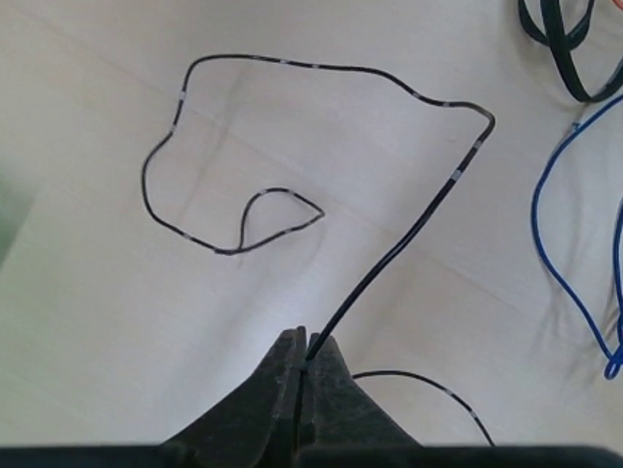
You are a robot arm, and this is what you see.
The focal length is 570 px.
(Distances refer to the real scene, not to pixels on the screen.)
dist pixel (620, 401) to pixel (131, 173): 8.8 inches.
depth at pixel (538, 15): 9.1 inches.
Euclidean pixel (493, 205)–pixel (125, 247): 6.1 inches.
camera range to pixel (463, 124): 9.2 inches.
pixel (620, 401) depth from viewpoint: 8.7 inches.
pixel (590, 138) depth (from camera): 8.9 inches.
